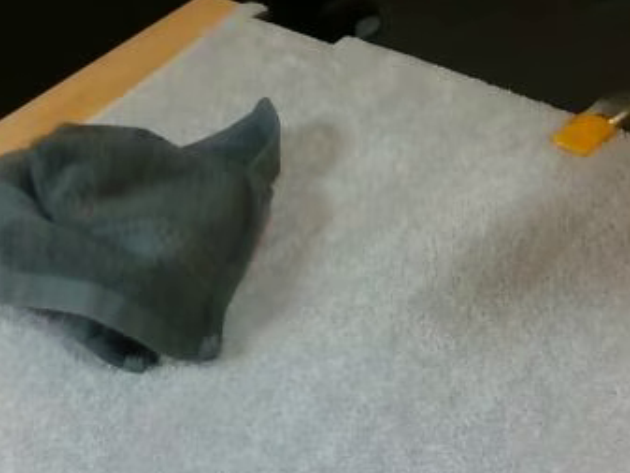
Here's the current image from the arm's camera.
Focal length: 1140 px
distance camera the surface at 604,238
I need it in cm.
I'd say 58.9 cm.
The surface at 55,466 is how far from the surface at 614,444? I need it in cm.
I get 24.5 cm.
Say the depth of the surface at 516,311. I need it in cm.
55.4 cm from the camera.
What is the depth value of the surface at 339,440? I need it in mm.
Close to 502 mm.
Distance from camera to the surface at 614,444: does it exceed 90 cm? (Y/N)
N
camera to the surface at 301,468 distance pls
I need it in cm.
Roughly 49.2 cm from the viewpoint.
